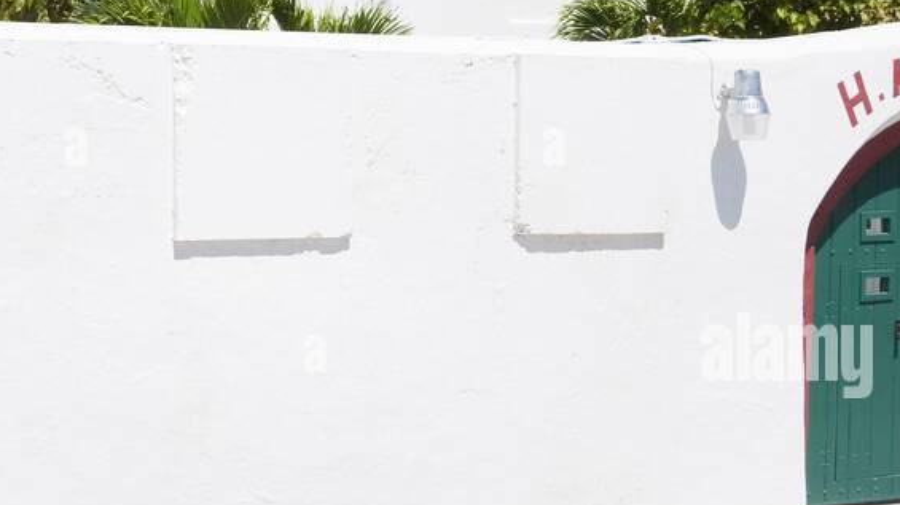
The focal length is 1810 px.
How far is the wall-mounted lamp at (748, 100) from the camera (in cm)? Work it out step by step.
Endpoints: (737, 68), (752, 140)
Real size ≈ 40.2 cm
Size in pixels = √((752 − 737)² + (140 − 68)²) = 74 px
Distance from the camera = focal length × real size ÷ size in pixels = 1810 × 40.2 ÷ 74 = 983.3 cm
